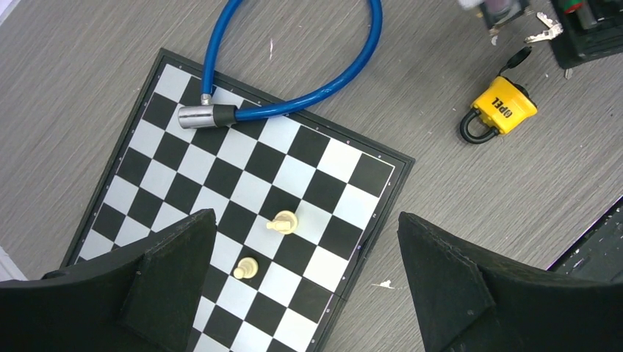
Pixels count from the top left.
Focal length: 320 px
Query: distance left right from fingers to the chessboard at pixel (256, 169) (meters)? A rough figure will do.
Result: 0.06 m to the left
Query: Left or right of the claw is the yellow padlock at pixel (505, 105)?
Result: right
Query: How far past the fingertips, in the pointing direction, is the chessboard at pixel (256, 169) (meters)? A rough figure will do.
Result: 0.15 m
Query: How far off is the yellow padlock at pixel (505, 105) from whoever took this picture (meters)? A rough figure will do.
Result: 0.30 m
